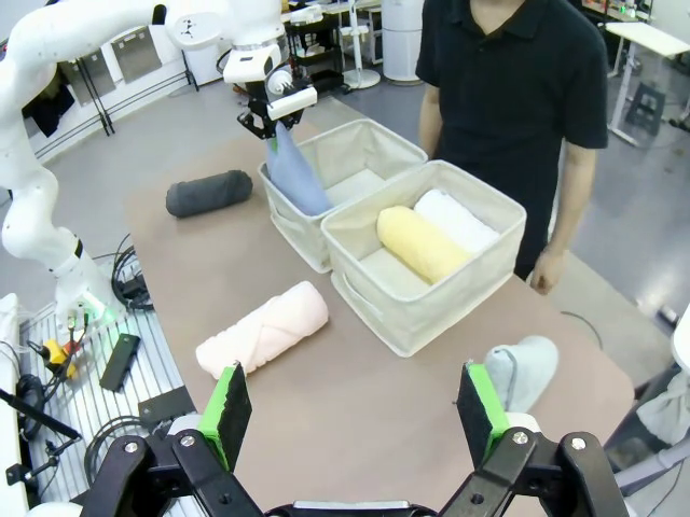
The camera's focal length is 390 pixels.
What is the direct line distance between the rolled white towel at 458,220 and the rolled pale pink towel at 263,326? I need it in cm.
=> 38.5 cm.
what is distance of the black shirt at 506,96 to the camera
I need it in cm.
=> 61.8 cm.
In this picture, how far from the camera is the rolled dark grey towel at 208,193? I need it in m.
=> 0.854 m.
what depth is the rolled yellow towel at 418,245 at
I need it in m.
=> 0.665 m.
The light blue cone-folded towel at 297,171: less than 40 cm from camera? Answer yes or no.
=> No.
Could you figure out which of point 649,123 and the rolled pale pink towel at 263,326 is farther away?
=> Point 649,123.
